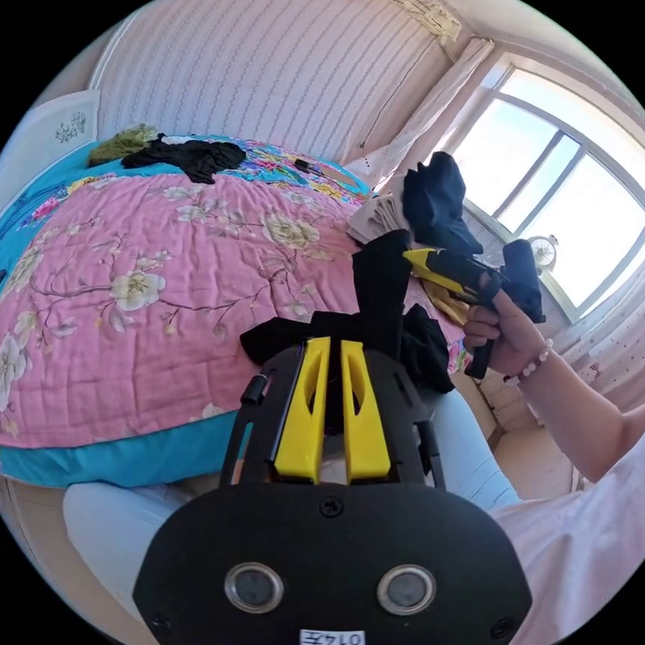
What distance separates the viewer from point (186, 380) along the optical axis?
11.61 inches

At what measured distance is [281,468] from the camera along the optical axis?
5.8cm

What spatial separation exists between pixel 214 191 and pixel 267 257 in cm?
44.5

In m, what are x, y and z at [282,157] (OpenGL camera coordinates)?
(-0.346, 1.337, -1.459)

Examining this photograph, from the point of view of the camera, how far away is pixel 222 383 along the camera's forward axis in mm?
321

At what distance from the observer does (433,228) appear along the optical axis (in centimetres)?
59.0

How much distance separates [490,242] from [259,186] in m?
1.997

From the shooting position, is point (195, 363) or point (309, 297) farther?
point (309, 297)

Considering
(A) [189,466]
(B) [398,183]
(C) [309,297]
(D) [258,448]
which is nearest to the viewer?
(D) [258,448]

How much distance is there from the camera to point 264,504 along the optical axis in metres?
0.043

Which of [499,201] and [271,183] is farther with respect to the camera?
[499,201]

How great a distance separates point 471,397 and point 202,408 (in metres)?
2.233

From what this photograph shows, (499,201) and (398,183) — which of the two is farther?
(499,201)

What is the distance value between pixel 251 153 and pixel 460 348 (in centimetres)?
180.1

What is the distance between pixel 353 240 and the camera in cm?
85.6

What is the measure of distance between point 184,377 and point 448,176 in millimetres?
907

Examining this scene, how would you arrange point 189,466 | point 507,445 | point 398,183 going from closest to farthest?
point 189,466 < point 398,183 < point 507,445

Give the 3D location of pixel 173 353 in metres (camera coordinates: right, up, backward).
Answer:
(-0.249, -0.046, -0.308)

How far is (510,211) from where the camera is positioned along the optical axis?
148.4cm

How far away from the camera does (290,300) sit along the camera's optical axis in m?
0.494

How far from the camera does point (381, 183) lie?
230.3 centimetres

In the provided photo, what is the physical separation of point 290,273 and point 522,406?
241.4 cm

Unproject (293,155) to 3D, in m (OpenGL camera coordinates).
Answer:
(-0.294, 1.569, -1.687)
